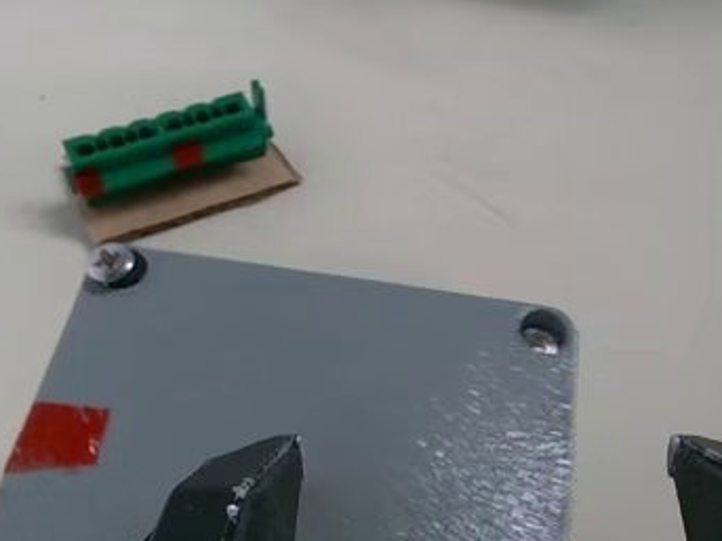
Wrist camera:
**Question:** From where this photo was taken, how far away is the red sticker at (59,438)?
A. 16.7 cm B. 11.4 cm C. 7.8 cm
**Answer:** B

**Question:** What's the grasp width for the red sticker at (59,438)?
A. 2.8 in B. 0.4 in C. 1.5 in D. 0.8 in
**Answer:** B

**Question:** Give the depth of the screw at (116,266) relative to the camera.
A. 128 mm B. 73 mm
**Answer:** A

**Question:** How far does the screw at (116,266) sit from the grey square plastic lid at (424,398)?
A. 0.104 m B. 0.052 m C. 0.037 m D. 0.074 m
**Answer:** B

